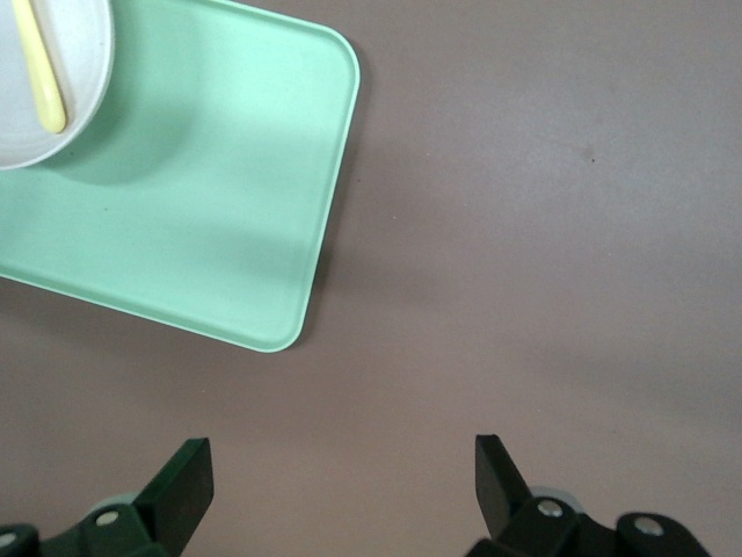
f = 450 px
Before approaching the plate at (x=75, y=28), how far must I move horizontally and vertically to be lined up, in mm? 211 left, then 228 up
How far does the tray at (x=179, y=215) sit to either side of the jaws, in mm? 151 left
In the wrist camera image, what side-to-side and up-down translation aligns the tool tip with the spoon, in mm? 242 left, then 180 up
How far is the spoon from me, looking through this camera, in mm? 347
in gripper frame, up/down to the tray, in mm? 89 up
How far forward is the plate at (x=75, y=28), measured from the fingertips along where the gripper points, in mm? 200
